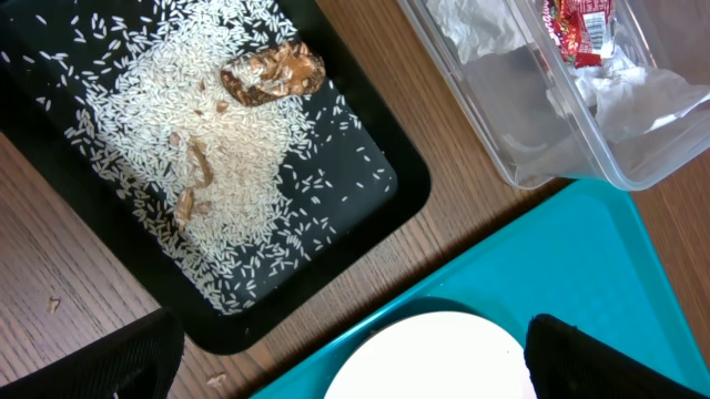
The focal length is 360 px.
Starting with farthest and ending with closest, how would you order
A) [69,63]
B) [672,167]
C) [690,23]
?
[690,23]
[69,63]
[672,167]

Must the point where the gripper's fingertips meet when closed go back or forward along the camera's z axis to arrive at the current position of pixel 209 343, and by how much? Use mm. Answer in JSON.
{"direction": "forward", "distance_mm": 130}

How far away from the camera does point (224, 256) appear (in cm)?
25.4

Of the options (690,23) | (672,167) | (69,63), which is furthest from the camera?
(690,23)

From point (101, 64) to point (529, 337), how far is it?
0.28 m

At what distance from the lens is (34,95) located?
0.22 m

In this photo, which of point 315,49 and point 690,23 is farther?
point 690,23

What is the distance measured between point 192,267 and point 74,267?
0.08 m

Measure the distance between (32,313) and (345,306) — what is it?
0.21 m

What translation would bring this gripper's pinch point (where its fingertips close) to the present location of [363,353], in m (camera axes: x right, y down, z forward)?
(0.006, 0.080, 0.174)

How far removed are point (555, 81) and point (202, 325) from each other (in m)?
0.26

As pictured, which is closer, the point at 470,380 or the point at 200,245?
the point at 200,245

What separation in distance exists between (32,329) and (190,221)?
0.411ft

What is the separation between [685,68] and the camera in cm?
29.5

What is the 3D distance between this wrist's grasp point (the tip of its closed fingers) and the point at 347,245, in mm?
170

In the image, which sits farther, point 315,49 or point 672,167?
point 315,49

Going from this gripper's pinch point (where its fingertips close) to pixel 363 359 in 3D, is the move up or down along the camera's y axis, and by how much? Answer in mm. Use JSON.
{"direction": "down", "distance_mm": 86}

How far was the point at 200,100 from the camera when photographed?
0.800ft

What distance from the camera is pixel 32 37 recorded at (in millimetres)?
222

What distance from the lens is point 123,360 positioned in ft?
0.23

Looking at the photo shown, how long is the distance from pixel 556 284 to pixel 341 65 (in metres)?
0.26

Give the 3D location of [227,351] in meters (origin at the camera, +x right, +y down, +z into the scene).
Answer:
(-0.081, 0.095, 0.224)

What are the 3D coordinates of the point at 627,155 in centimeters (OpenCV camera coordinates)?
(17.2, -2.9, 22.7)

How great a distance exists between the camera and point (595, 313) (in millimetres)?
328

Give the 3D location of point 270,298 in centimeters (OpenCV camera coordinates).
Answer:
(-6.3, 7.1, 26.0)

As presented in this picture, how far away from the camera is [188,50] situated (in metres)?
0.24

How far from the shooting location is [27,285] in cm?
23.6
